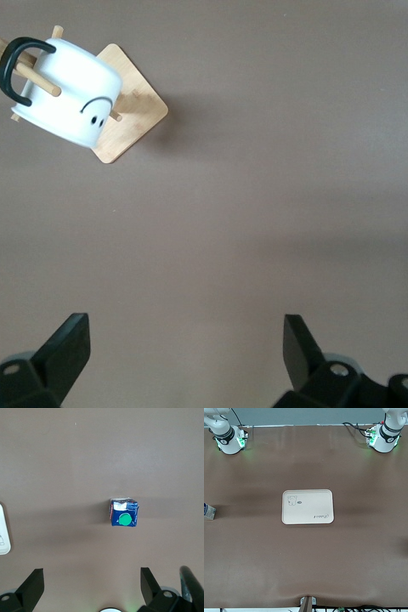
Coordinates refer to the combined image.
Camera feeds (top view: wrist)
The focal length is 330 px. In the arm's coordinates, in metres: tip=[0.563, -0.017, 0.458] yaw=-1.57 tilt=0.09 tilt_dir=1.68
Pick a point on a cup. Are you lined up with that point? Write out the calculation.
Cup: at (69, 93)
Spot straight below the gripper: (224, 216)
Error right in the picture ~ -0.130 m
Error up in the picture ~ 0.155 m
Picture right, in the arm's axes = (cos(yaw), sin(yaw)) = (cos(-1.57), sin(-1.57)) = (0.001, -1.000)
Picture up, in the arm's axes = (-sin(yaw), cos(yaw)) = (1.000, 0.001)
Move = error right * picture right + error up * picture up = -0.130 * (0.001, -1.000) + 0.155 * (1.000, 0.001) = (0.155, 0.130) m
New position = tip + move = (0.563, -0.017) + (0.155, 0.130) = (0.718, 0.113) m
Distance to move = sqrt(0.155**2 + 0.130**2) = 0.202 m
Lined up (within 0.02 m)? 0.202 >= 0.02, so no
